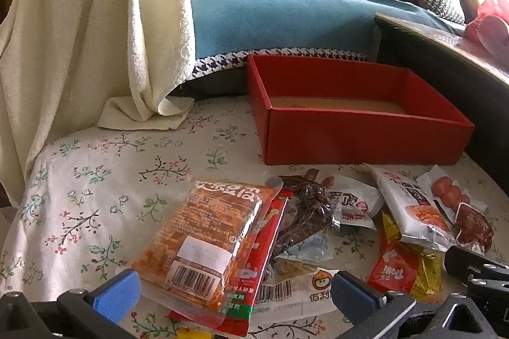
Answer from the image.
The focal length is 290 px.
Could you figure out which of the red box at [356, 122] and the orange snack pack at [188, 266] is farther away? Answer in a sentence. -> Between the red box at [356, 122] and the orange snack pack at [188, 266], the one lying at greater depth is the red box.
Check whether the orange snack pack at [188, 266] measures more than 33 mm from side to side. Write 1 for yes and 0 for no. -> 1
